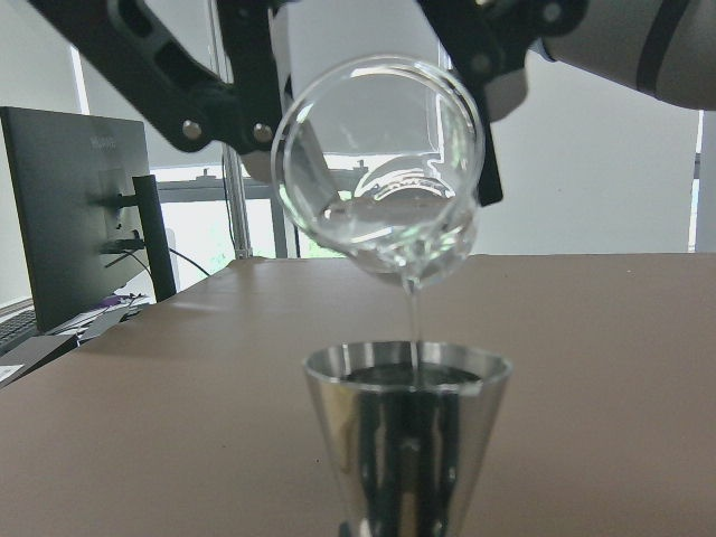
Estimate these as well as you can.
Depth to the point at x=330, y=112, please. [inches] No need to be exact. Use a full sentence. Relative to the camera, the point at x=330, y=112 sits at a depth of 5 in.
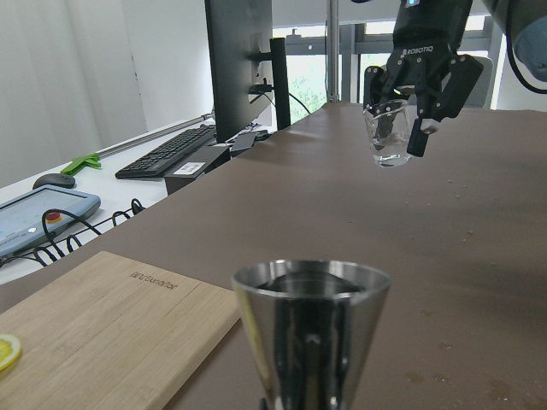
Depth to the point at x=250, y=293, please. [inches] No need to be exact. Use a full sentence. Relative to the camera, the point at x=250, y=293 sits at a depth of 5 in.
